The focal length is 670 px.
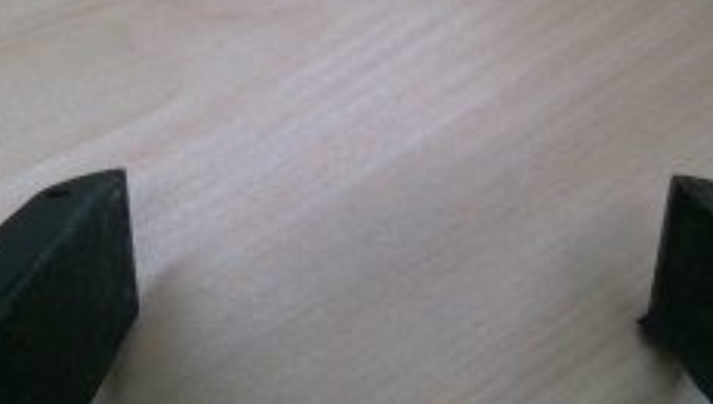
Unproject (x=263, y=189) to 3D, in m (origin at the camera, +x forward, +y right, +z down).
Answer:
(0.111, -0.015, -0.002)

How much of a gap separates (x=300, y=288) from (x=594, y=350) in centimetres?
4.5

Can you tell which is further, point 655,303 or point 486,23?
point 486,23

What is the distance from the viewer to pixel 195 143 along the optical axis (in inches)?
4.53

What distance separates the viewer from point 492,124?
118mm

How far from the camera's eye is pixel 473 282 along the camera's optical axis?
0.344 ft

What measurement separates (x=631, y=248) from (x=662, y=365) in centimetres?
1.8

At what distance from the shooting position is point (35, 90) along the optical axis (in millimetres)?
119

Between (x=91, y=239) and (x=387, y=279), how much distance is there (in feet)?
0.150

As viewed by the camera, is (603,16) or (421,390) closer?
(421,390)

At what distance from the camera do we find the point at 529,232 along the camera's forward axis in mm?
109

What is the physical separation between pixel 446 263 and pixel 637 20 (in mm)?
64

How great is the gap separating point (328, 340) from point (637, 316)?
0.047m

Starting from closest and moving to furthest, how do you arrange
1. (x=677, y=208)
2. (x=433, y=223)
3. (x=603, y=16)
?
(x=677, y=208)
(x=433, y=223)
(x=603, y=16)

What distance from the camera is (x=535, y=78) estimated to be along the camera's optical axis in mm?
122

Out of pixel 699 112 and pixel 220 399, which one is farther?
pixel 699 112

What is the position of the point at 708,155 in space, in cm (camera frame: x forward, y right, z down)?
(11.6, 6.0, -0.8)

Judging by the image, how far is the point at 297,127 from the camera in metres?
0.117

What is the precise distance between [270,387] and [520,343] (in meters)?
0.037

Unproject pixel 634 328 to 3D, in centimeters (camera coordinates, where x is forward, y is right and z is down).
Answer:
(10.2, 4.2, 1.9)

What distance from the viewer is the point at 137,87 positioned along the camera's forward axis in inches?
4.72

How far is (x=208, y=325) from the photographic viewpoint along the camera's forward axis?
0.101m

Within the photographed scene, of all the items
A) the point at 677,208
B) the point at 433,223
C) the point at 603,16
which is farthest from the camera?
the point at 603,16
